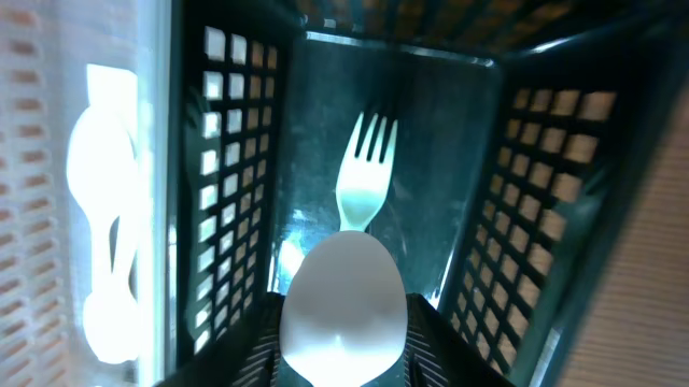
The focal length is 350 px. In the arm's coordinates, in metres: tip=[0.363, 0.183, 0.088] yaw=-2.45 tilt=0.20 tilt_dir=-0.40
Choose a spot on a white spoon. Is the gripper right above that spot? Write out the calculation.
White spoon: at (342, 323)
Going straight down, the gripper lands at: (340, 320)
Error right in the image ≈ 0.001 m
Error up in the image ≈ 0.003 m
Image right, in the arm's axes = (cos(yaw), sin(yaw)) = (cos(-2.45), sin(-2.45)) = (-0.770, -0.638)
Image up, in the arm's axes = (-sin(yaw), cos(yaw)) = (0.638, -0.770)
Move = error right × image right + error up × image up = 0.001 × (-0.770, -0.638) + 0.003 × (0.638, -0.770) = (0.001, -0.003) m
New position = tip + move = (0.363, 0.183) + (0.001, -0.003) = (0.364, 0.180) m
Distance to move = √(0.001² + (-0.003)²) = 0.003 m
Lined up (within 0.02 m)? 0.003 < 0.02, so yes
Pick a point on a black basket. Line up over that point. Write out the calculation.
Black basket: at (567, 66)
Going straight down, the gripper lands at: (340, 320)
Error right in the image ≈ 0.070 m
Error up in the image ≈ 0.069 m
Image right, in the arm's axes = (cos(yaw), sin(yaw)) = (cos(-2.45), sin(-2.45)) = (-0.770, -0.638)
Image up, in the arm's axes = (-sin(yaw), cos(yaw)) = (0.638, -0.770)
Move = error right × image right + error up × image up = 0.070 × (-0.770, -0.638) + 0.069 × (0.638, -0.770) = (-0.010, -0.098) m
New position = tip + move = (0.363, 0.183) + (-0.010, -0.098) = (0.353, 0.085) m
Distance to move = √((-0.010)² + (-0.098)²) = 0.099 m
Lined up already (within 0.02 m)? 0.099 ≥ 0.02, so no
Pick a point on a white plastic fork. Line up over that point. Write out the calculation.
White plastic fork: at (364, 175)
Going straight down, the gripper lands at: (340, 320)
Error right in the image ≈ 0.002 m
Error up in the image ≈ 0.022 m
Image right, in the arm's axes = (cos(yaw), sin(yaw)) = (cos(-2.45), sin(-2.45)) = (-0.770, -0.638)
Image up, in the arm's axes = (-sin(yaw), cos(yaw)) = (0.638, -0.770)
Move = error right × image right + error up × image up = 0.002 × (-0.770, -0.638) + 0.022 × (0.638, -0.770) = (0.012, -0.018) m
New position = tip + move = (0.363, 0.183) + (0.012, -0.018) = (0.375, 0.165) m
Distance to move = √(0.012² + (-0.018)²) = 0.022 m
Lined up already (within 0.02 m)? 0.022 ≥ 0.02, so no
